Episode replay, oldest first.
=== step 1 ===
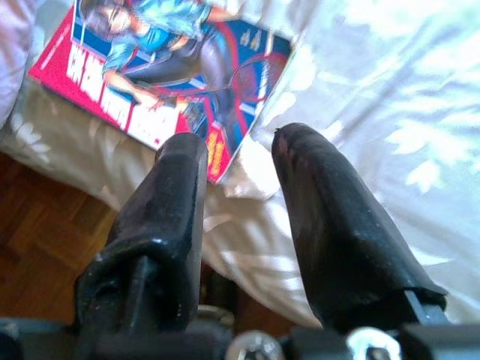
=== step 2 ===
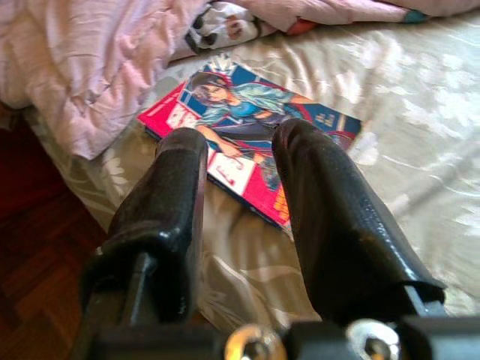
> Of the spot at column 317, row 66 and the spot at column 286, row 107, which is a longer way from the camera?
the spot at column 317, row 66
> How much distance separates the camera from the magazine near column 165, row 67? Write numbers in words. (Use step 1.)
twenty-seven centimetres
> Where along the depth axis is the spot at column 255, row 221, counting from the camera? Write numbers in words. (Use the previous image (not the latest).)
twenty-seven centimetres
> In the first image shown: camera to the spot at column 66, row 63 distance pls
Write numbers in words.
twenty-eight centimetres
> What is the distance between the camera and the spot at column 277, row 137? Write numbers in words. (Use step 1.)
ten centimetres
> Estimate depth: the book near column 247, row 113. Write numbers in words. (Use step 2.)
thirty-four centimetres
